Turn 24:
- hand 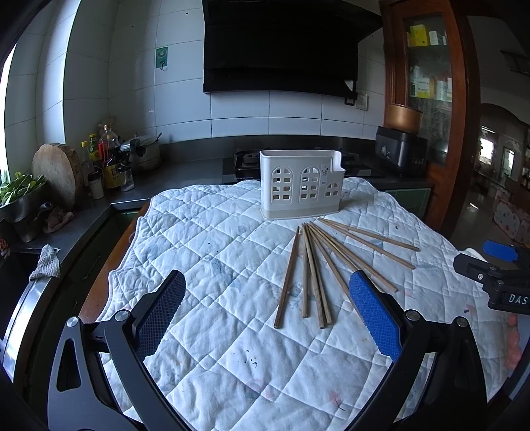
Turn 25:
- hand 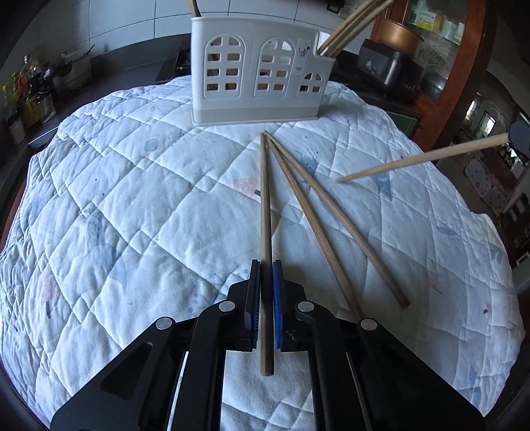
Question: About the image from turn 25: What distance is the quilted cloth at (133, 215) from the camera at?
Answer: ~14 centimetres

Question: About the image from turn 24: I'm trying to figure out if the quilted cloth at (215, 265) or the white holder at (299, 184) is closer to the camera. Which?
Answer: the quilted cloth

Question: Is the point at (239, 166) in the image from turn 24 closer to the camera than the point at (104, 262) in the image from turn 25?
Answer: no

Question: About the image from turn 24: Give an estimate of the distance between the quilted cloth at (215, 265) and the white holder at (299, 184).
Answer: ~24 centimetres

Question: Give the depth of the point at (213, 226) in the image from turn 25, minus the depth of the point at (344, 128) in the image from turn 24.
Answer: -103 centimetres

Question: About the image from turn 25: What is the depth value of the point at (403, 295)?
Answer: ~13 centimetres

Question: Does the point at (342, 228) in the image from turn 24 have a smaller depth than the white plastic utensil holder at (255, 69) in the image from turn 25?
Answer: no

